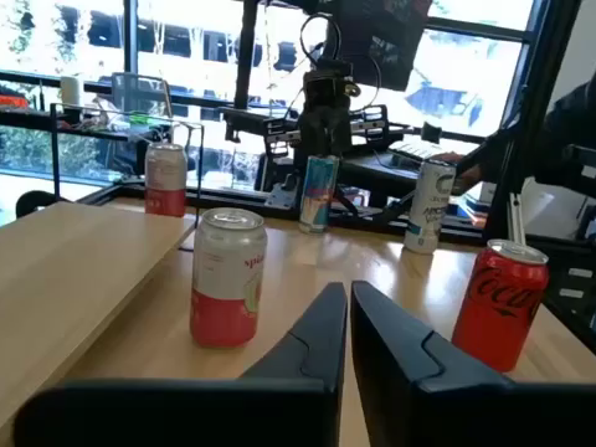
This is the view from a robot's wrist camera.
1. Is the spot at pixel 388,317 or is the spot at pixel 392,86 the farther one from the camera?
the spot at pixel 392,86
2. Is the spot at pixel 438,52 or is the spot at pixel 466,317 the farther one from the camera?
the spot at pixel 438,52
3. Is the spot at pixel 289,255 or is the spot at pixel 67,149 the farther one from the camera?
the spot at pixel 67,149
